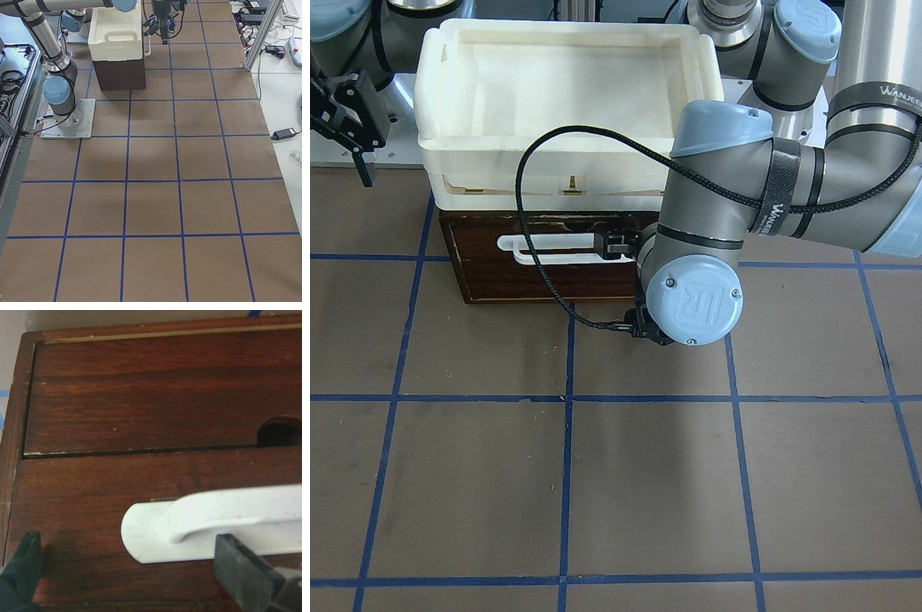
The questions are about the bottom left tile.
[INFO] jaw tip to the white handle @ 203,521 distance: 4.5 cm
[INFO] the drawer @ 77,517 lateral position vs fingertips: left 2.7 cm
